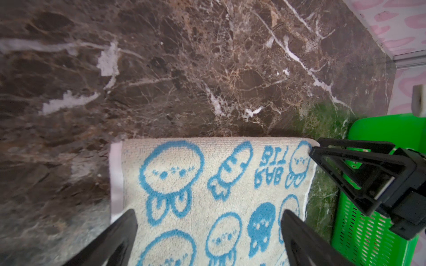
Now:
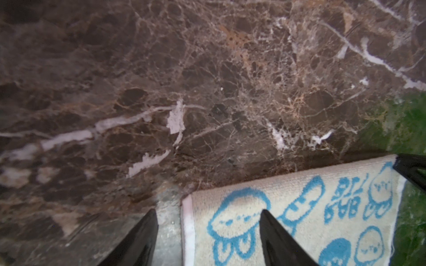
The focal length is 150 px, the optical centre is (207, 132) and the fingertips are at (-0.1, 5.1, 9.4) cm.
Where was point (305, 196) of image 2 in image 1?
[236, 156]
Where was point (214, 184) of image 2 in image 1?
[150, 137]
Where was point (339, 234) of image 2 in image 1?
[266, 199]
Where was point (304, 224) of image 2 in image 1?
[237, 187]
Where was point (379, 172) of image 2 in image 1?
[296, 147]
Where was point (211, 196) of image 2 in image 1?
[143, 142]
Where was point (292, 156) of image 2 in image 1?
[228, 124]
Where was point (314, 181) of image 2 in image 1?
[244, 144]
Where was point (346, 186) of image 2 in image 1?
[270, 153]
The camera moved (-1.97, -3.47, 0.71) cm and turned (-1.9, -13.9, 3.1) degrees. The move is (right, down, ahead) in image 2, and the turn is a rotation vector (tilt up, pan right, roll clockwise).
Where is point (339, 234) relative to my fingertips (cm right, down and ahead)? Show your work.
In image 1: (266, 199)
Lens distortion: small
Corrected for the turn = (266, 199) rotated by (1.9, 13.9, -3.1) degrees = (316, 197)
Shift in y = 197 − 234 = -37 px
Pixels from centre = 197 − 132 = 65 px
Depth = (focal length × move down − pixels from centre × move ahead) / shift = (150 × (-3.47) − 65 × 0.71) / (-37) = (-520.5 − 46.15) / (-37) = -566.65 / (-37) = 15.3 cm
Right of the camera ≈ 13.5 cm
Down from the camera ≈ 9.8 cm
Offset = (right, down, depth) − fingertips = (13.5, 9.8, 15.3) − (-0.1, 5.1, 9.4) = (13.6, 4.7, 5.9) cm
Between the fingers? no
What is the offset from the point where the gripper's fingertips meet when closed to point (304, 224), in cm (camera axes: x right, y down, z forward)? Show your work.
In image 1: (237, 187)
Lens distortion: small
Corrected for the turn = (237, 187) rotated by (1.9, 13.9, -3.1) degrees = (280, 183)
Shift in y = 183 − 224 = -41 px
Pixels from centre = 183 − 132 = 51 px
Depth = (focal length × move down − pixels from centre × move ahead) / shift = (150 × (-3.47) − 51 × 0.71) / (-41) = (-520.5 − 36.21) / (-41) = -556.71 / (-41) = 13.6 cm
Right of the camera ≈ 8.9 cm
Down from the camera ≈ 7.8 cm
Offset = (right, down, depth) − fingertips = (8.9, 7.8, 13.6) − (-0.1, 5.1, 9.4) = (9.0, 2.7, 4.2) cm
Between the fingers? no
